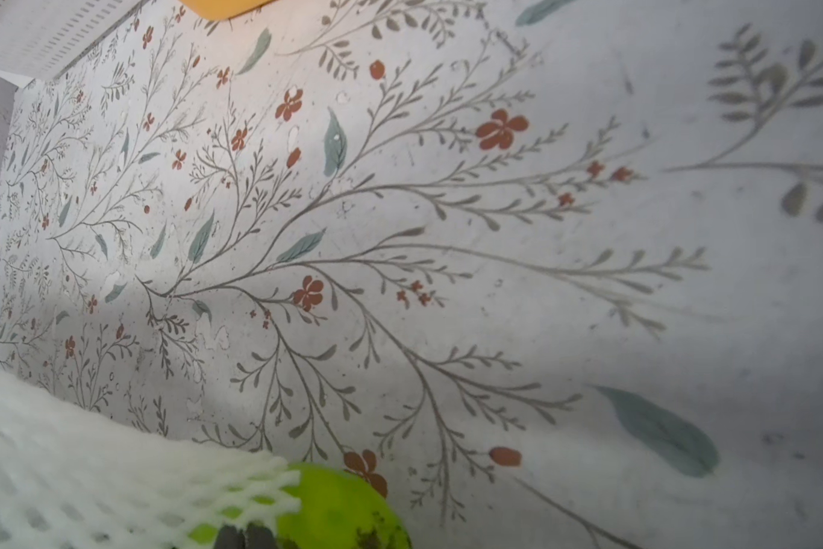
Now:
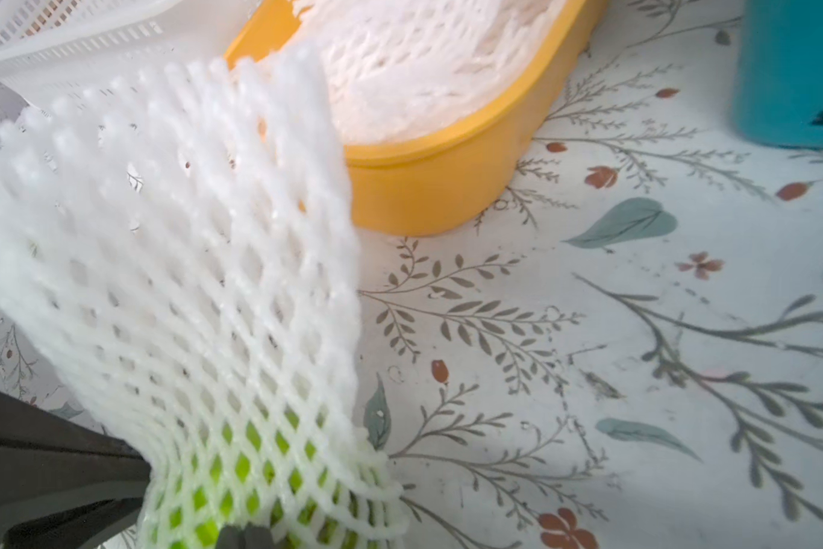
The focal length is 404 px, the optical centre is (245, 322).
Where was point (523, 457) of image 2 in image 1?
[457, 92]
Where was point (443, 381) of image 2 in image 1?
[381, 77]
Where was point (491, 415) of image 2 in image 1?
[425, 76]
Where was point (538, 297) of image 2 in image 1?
out of view
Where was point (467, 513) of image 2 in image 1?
[417, 166]
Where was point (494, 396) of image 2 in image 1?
[425, 58]
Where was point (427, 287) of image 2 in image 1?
[354, 6]
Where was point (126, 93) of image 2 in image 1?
moved
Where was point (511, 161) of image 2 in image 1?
out of view
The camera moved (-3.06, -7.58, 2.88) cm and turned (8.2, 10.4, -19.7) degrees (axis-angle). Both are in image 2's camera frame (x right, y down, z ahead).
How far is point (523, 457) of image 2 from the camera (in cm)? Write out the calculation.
Match in image 1: (457, 92)
Lens distortion: small, but non-square pixels can throw off triangulation
Depth by eye ≈ 14.4 cm
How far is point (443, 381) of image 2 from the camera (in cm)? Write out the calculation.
Match in image 1: (381, 77)
Lens distortion: small, but non-square pixels can throw off triangulation
Depth by eye ≈ 16.7 cm
